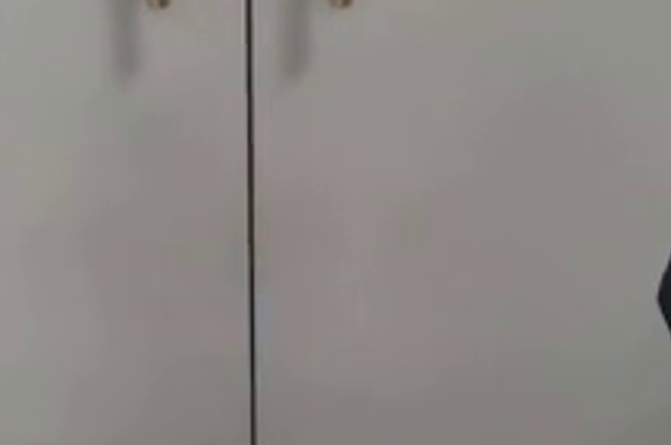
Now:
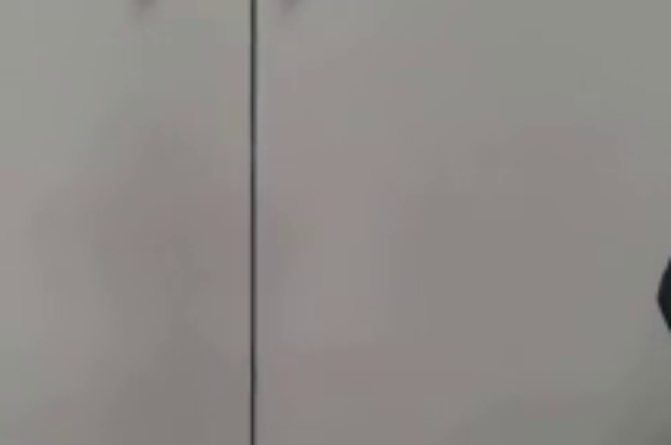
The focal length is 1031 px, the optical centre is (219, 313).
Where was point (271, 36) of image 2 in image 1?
[270, 110]
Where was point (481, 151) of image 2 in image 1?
[511, 234]
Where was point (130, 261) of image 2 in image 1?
[112, 353]
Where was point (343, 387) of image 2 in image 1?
out of view
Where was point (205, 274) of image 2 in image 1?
[197, 365]
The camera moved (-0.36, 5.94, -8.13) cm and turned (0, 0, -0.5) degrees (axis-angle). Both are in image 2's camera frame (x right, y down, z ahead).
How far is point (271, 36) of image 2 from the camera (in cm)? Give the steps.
Same point in image 1: (270, 110)
Lens distortion: small
With the camera's turn undone = (270, 110) rotated by (0, 0, 0.5) degrees = (272, 110)
Shift in y = 110 - 36 = 74 px
Pixels from centre = 110 - 313 = -203 px
Depth = (focal length * move down - pixels from centre * move ahead) / shift = (1031 * 5.94 - (-203) * (-8.13)) / 74 = (6124.14 - 1650.39) / 74 = 4473.75 / 74 = 60.5 cm
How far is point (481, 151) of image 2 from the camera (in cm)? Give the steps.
Same point in image 1: (511, 234)
Lens distortion: small
With the camera's turn undone = (511, 234) rotated by (0, 0, 0.5) degrees = (512, 237)
Shift in y = 237 - 151 = 86 px
Pixels from centre = 237 - 313 = -76 px
Depth = (focal length * move down - pixels from centre * move ahead) / shift = (1031 * 5.94 - (-76) * (-8.13)) / 86 = (6124.14 - 617.88) / 86 = 5506.26 / 86 = 64.0 cm
